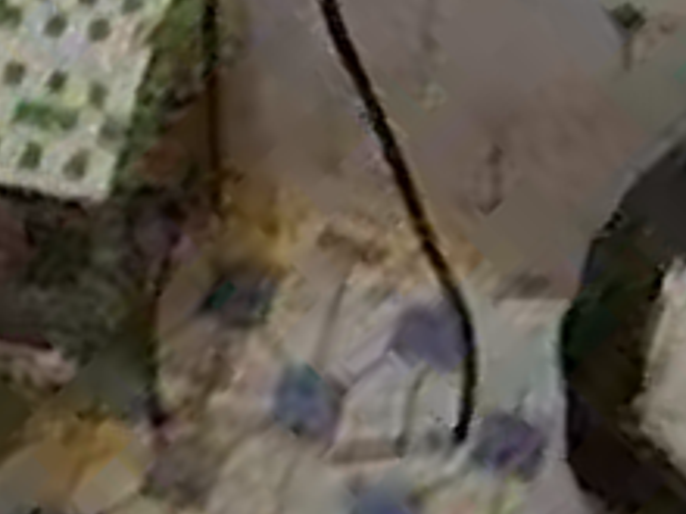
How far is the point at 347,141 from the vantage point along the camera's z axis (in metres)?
1.32

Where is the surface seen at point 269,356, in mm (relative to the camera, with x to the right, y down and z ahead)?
(-43, 58, 1297)

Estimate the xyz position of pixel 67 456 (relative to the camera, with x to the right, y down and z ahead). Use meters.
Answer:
(-0.159, 0.115, 1.282)

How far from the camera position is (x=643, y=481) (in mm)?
1212

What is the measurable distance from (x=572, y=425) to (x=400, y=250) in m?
0.16

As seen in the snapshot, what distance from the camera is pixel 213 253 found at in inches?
51.69

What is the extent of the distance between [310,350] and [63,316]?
0.15m

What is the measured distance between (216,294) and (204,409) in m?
0.07

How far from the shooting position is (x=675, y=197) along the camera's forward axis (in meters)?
1.18

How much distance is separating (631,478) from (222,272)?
272mm

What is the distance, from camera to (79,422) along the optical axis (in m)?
1.29

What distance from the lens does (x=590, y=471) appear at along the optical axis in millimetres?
1225

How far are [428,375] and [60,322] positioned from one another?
8.60 inches

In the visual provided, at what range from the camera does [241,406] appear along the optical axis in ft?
4.21

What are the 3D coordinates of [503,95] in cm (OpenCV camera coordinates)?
(8.9, -9.0, 121.5)

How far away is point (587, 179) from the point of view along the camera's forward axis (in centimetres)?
123.1

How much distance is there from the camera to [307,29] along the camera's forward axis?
1328mm

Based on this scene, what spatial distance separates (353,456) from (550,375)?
0.12 meters
